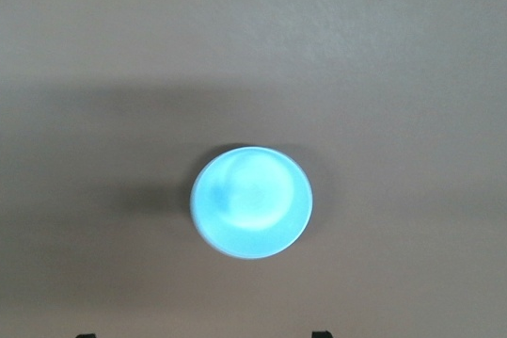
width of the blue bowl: 0.126m
